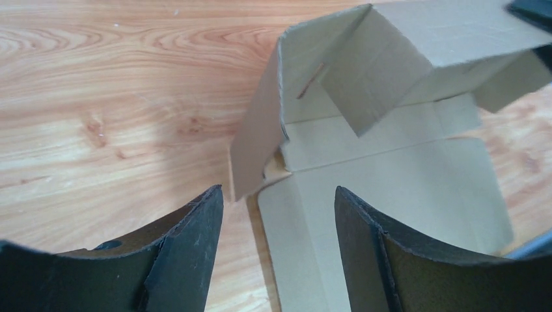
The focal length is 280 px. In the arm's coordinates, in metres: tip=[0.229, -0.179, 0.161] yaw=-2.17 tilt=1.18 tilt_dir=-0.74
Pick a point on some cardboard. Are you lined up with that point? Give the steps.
Cardboard: at (388, 69)
Going straight down, the gripper lands at: (230, 211)
Gap right in the image ≈ 0.058 m
Gap up in the image ≈ 0.071 m
Image right, in the arm's axes = (cos(yaw), sin(yaw)) = (cos(-2.17), sin(-2.17)) = (-0.564, -0.826)
Image up, in the arm's axes = (-sin(yaw), cos(yaw)) = (0.826, -0.564)
Move = gap right × image right + gap up × image up = 0.058 × (-0.564, -0.826) + 0.071 × (0.826, -0.564) = (0.026, -0.088) m
Goal = tip + move = (0.229, -0.179) + (0.026, -0.088) = (0.255, -0.267) m
Distance to move = √(0.026² + (-0.088)²) = 0.092 m
Lined up (within 0.02 m)? 0.092 ≥ 0.02, so no
